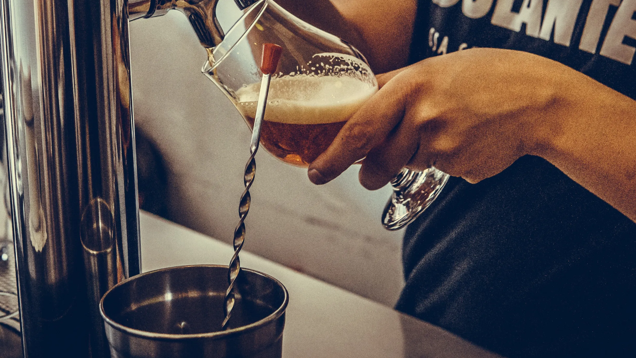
What is the distance between the camera and the stemmed beer glass (cm)? No need to be exact. Don't use digits.
=> Eighty-five centimetres.
Please report the distance between the lens and the twisted spoon handle @ column 250, row 171. (in cm) No need to be exact. Don't use digits.
=> Seventy-three centimetres.
Taking 110 centimetres as the threshold, is the spot at pixel column 288, row 139 beyond it from the camera? Write 1 for yes and 0 for no.
=> 0
